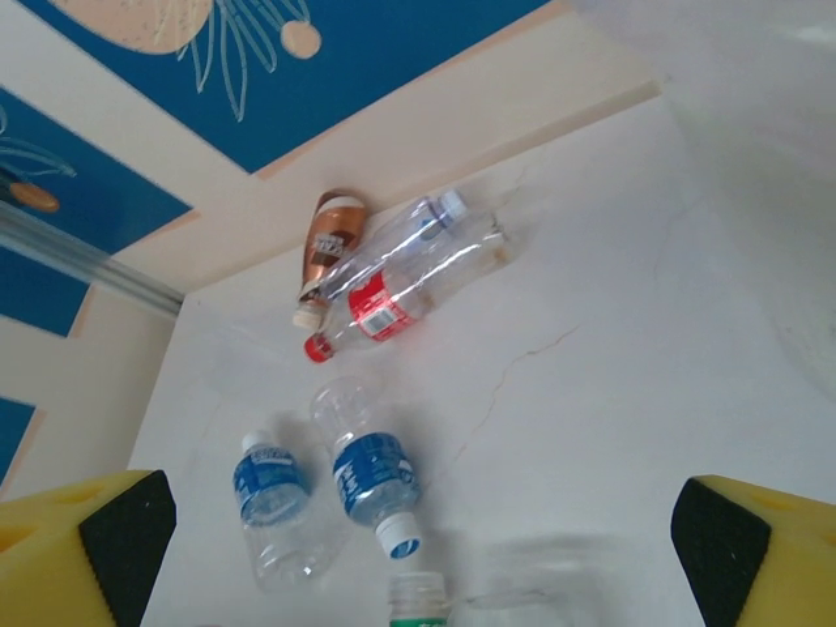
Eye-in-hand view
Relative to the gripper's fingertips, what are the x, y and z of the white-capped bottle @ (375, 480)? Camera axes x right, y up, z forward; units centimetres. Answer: (-3.2, -9.3, 29.7)
